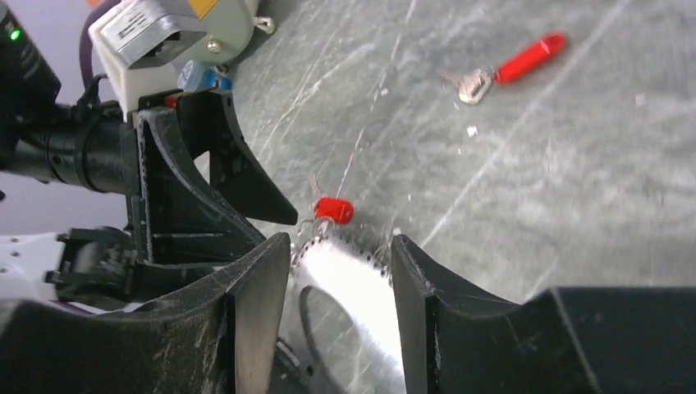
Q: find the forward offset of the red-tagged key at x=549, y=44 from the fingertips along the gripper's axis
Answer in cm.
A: 14.6 centimeters
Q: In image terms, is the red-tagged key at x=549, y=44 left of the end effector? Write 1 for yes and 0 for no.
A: 0
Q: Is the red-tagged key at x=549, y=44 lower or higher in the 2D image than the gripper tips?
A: higher
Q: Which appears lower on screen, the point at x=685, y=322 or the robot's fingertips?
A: the point at x=685, y=322
